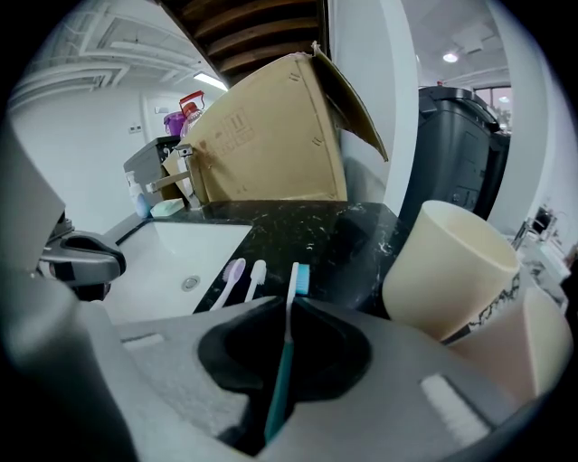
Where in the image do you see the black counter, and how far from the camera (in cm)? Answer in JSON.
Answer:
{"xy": [334, 239], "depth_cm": 19.9}

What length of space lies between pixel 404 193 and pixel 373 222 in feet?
1.33

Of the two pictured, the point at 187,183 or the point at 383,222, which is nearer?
the point at 383,222

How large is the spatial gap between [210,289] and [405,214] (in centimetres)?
85.1

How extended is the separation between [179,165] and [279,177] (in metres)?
0.27

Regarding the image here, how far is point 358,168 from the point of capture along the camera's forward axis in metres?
0.80

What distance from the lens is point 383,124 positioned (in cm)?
39.9

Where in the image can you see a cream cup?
(447, 270)

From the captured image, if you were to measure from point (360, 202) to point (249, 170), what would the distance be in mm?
280

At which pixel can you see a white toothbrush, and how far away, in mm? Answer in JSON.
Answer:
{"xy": [255, 272], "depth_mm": 137}

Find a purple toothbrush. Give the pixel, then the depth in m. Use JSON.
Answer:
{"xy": [231, 274], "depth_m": 0.138}

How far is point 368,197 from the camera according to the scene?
0.65 m

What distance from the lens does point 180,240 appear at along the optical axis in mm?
249

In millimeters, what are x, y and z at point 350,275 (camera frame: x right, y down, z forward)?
(69, 50, 143)

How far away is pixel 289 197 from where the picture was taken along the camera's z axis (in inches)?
13.49

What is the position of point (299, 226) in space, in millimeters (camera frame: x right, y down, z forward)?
(19, -8, 235)

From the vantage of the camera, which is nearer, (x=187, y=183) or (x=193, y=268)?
(x=193, y=268)

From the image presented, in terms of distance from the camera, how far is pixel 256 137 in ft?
0.81

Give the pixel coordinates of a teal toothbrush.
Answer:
(281, 378)

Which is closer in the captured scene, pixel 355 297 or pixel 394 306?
pixel 394 306

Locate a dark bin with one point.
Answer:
(456,153)

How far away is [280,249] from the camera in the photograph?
0.623 feet

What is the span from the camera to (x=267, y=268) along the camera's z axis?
0.534 ft
